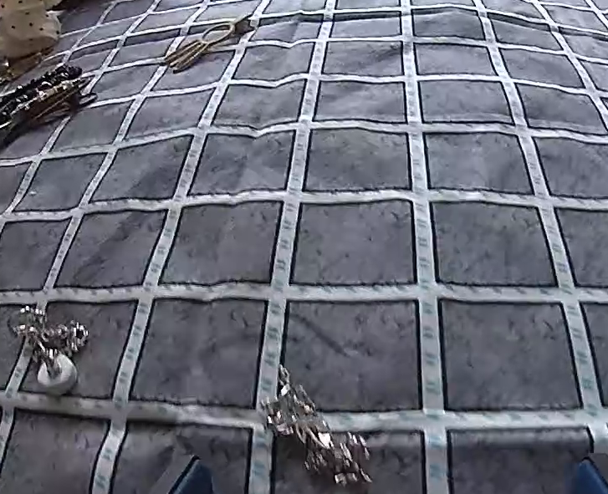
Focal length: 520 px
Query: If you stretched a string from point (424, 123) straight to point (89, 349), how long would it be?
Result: The distance is about 14.7 centimetres.
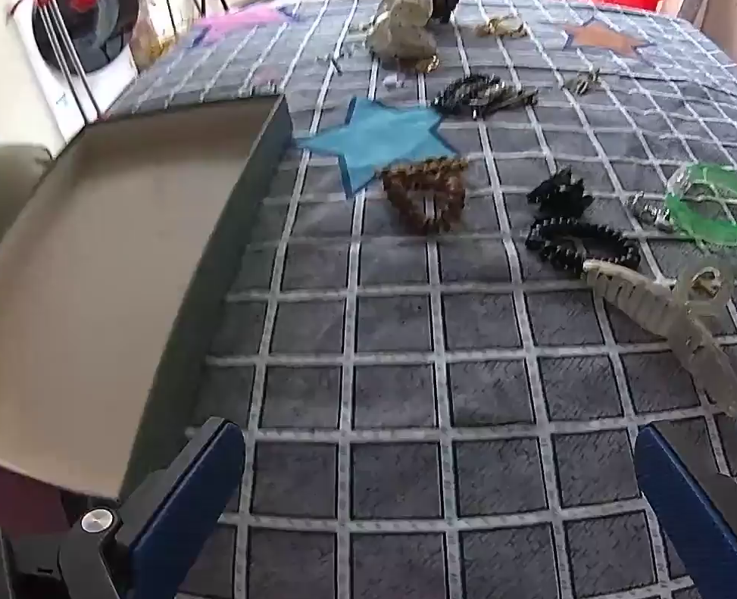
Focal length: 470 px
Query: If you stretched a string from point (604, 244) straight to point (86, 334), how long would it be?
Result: The distance is about 32.9 centimetres.
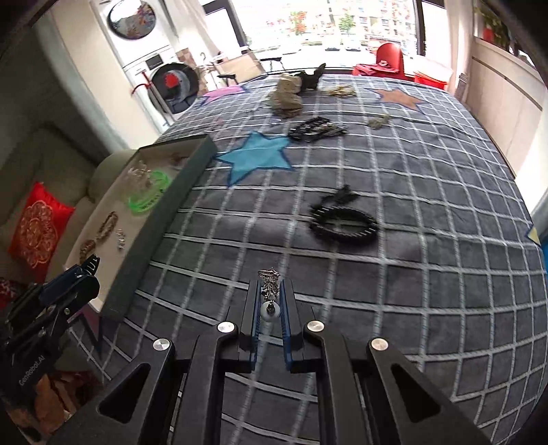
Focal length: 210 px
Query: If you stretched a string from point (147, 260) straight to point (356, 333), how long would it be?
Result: The distance is about 23.2 centimetres.
